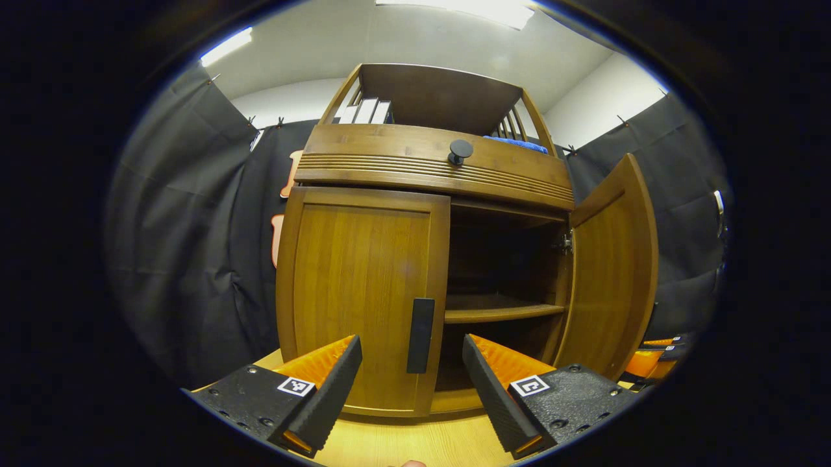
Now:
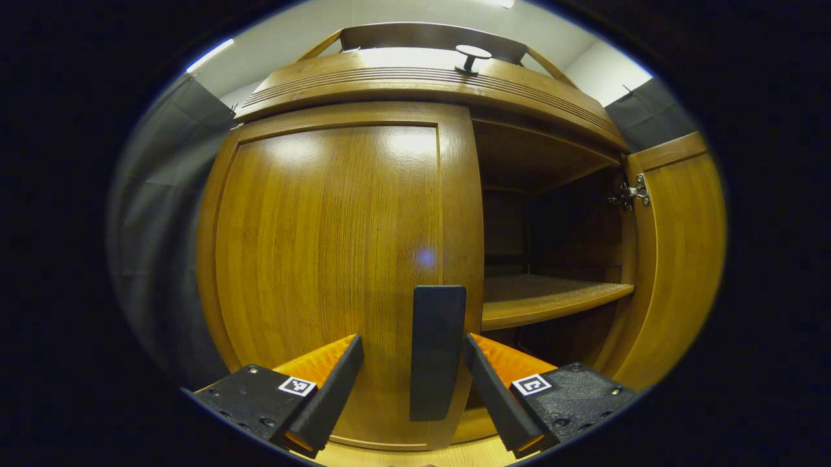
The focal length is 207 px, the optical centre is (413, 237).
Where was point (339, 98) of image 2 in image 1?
[373, 185]
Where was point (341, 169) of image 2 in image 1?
[378, 237]
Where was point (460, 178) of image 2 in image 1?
[438, 245]
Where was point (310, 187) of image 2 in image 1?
[361, 245]
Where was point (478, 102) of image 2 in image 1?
[457, 192]
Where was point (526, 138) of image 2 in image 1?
[487, 210]
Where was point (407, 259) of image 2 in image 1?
[409, 284]
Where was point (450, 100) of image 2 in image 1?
[439, 192]
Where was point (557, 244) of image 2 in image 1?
[517, 271]
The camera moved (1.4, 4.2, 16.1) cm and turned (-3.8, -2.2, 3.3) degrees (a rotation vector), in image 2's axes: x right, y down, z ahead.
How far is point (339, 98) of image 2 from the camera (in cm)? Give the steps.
In image 1: (373, 185)
Lens distortion: too large to triangulate
Depth ≈ 14.9 cm
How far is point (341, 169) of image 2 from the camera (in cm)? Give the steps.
In image 1: (378, 237)
Lens distortion: too large to triangulate
Depth ≈ 14.6 cm
